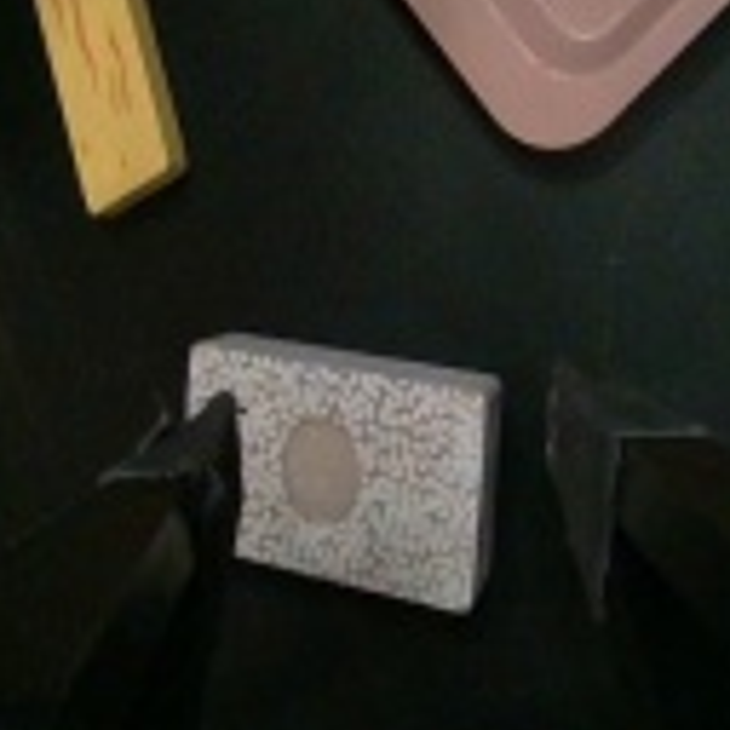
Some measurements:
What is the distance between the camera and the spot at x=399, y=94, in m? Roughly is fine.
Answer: approximately 0.21 m
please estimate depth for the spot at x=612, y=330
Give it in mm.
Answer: approximately 194 mm
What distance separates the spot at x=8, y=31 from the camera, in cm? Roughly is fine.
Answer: approximately 24 cm
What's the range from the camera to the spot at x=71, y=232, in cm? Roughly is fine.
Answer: approximately 24 cm
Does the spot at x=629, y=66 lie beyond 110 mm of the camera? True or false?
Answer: true
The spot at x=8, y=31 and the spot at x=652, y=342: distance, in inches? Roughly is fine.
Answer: approximately 7 in
